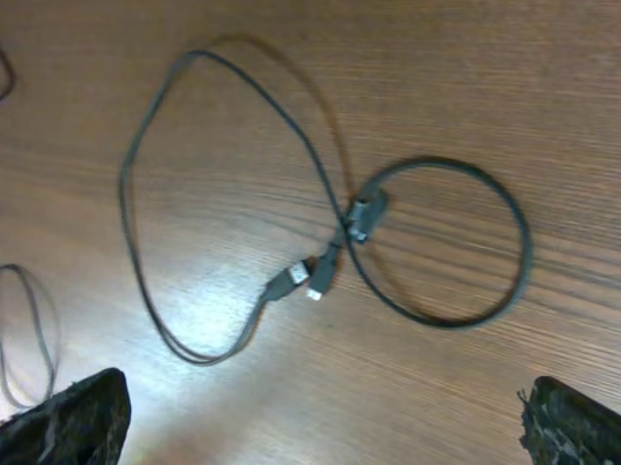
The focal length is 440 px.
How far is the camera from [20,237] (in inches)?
19.44

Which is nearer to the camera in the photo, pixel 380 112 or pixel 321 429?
pixel 380 112

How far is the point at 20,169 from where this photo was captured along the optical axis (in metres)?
0.47

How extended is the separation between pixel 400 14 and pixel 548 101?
91mm

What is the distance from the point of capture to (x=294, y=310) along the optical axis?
12.08 inches

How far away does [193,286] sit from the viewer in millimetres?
358

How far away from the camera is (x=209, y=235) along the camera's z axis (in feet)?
1.11

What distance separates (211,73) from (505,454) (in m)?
0.31

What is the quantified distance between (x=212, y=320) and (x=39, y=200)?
24.7 cm

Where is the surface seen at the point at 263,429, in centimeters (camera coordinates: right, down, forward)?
(-3.6, 15.5, 34.4)

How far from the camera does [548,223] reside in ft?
0.69

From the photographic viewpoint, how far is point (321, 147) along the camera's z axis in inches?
10.75

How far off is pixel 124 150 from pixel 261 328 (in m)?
0.19

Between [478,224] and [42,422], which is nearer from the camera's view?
[42,422]

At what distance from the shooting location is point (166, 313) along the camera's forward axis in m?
0.38

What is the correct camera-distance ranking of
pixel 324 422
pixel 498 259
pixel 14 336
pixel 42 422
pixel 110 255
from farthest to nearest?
pixel 14 336, pixel 110 255, pixel 324 422, pixel 498 259, pixel 42 422

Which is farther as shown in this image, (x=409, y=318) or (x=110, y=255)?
(x=110, y=255)

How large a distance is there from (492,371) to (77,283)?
1.299ft

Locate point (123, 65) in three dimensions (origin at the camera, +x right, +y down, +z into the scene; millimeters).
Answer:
(-149, -134, 357)

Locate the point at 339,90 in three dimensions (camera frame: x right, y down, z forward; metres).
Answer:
(0.017, -0.084, 0.260)

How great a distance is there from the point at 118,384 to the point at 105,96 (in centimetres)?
34.4

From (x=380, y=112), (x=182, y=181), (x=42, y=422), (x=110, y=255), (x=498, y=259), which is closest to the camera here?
(x=42, y=422)

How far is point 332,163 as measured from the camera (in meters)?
0.27
